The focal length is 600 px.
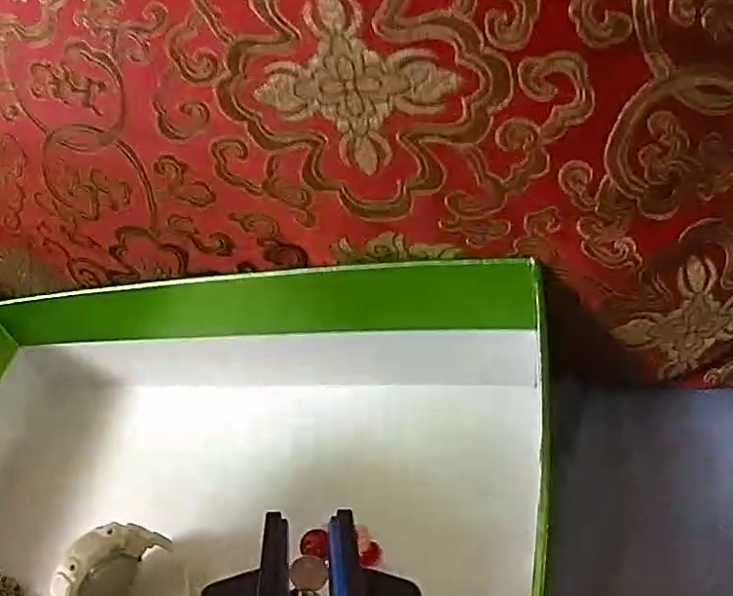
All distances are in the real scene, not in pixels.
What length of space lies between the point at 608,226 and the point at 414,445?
4.59 inches

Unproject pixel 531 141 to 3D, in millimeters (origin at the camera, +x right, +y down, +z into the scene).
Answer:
(48, -46, 165)

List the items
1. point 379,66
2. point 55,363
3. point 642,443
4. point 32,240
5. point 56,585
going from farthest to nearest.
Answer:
point 55,363
point 32,240
point 642,443
point 56,585
point 379,66

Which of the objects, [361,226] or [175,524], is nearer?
[361,226]

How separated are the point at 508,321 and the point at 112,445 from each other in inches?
7.87

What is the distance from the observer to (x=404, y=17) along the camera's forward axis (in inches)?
5.87

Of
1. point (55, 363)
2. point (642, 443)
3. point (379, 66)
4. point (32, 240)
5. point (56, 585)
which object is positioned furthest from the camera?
point (55, 363)

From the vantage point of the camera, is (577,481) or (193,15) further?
(577,481)

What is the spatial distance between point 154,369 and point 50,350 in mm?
64

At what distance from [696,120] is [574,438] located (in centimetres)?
13.1

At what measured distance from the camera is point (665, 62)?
0.466ft

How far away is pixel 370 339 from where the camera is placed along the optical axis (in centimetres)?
23.9

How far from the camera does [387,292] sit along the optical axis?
0.220 meters

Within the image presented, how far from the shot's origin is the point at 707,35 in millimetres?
136

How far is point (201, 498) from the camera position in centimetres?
24.3

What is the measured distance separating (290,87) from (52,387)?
23.9 centimetres

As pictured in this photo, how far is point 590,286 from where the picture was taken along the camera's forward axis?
194 mm

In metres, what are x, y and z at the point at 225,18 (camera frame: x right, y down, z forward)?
(-0.040, -0.085, 0.162)

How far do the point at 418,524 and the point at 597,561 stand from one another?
0.227ft

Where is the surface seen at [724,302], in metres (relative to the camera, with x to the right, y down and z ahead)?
(0.131, -0.003, 0.191)

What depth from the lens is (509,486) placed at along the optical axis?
0.213 meters

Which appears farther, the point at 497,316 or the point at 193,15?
the point at 497,316

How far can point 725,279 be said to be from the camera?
18.7 cm
